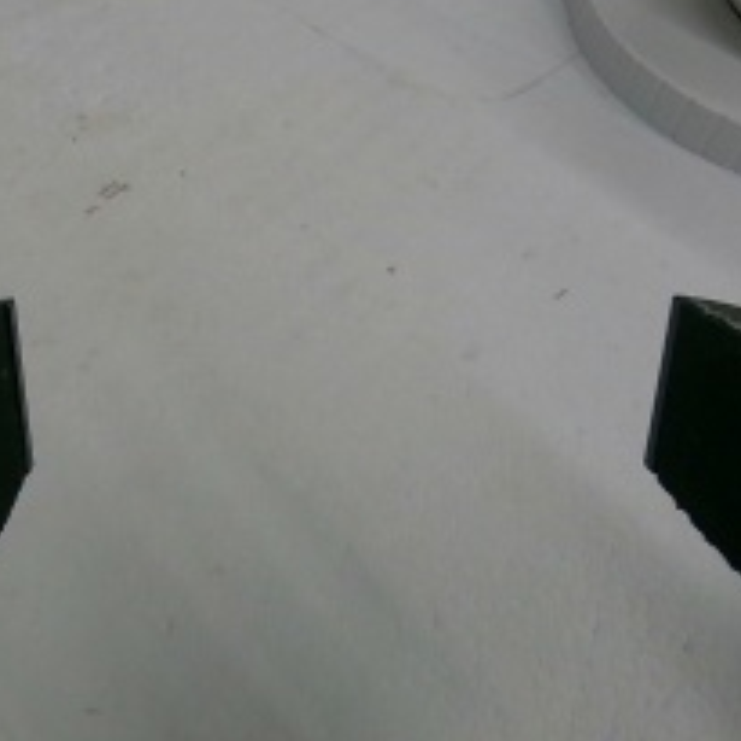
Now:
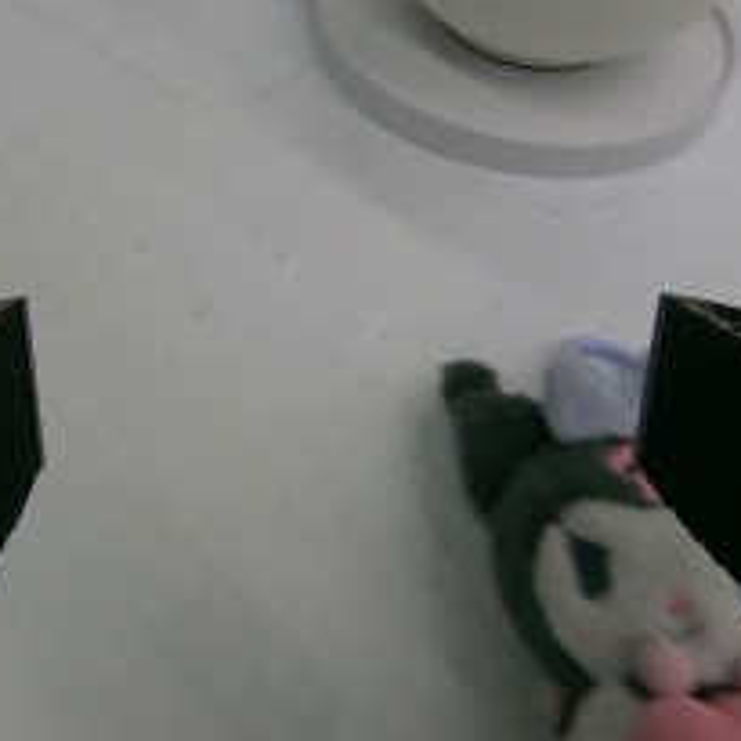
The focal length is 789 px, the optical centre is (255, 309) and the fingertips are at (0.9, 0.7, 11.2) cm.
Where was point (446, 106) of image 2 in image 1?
out of view
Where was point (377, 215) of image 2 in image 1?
[678, 247]
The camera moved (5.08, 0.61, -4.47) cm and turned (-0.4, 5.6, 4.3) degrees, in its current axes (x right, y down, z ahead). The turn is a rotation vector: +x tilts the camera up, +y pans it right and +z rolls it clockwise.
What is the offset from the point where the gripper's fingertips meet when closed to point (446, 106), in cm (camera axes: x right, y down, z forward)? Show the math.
Match in image 1: out of view, so can't triangulate
Depth ~ 28.3 cm
Right of the camera = (x - centre x) * depth / focal length = (446 - 255) * 28.3 / 789 = 6.9 cm
Down from the camera = (y - centre y) * depth / focal length = (106 - 309) * 28.3 / 789 = -7.3 cm
From the fingertips = (right, down, depth) - fingertips = (6.9, -7.3, 28.3) - (0.9, 0.7, 11.2) = (6.0, -8.0, 17.1) cm
Between the fingers? no
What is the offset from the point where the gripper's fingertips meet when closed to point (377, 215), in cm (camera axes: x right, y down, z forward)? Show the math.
Match in image 1: (678, 247)
Lens distortion: small
Corrected for the turn = (678, 247) rotated by (0.4, -5.6, -4.3) degrees = (578, 217)
Disparity in x = 578 - 377 = 201 px
Pixels from centre = 578 - 255 = 323 px
Depth = (focal length * move right - pixels from centre * move ahead) / disparity = (789 * 5.08 - 323 * (-4.47)) / 201 = (4008.12 - (-1443.81)) / 201 = 5451.93 / 201 = 27.1 cm
Right of the camera = (x - centre x) * depth / focal length = (377 - 255) * 27.1 / 789 = 4.2 cm
Down from the camera = (y - centre y) * depth / focal length = (215 - 309) * 27.1 / 789 = -3.2 cm
From the fingertips = (right, down, depth) - fingertips = (4.2, -3.2, 27.1) - (0.9, 0.7, 11.2) = (3.3, -3.9, 15.9) cm
Between the fingers? no
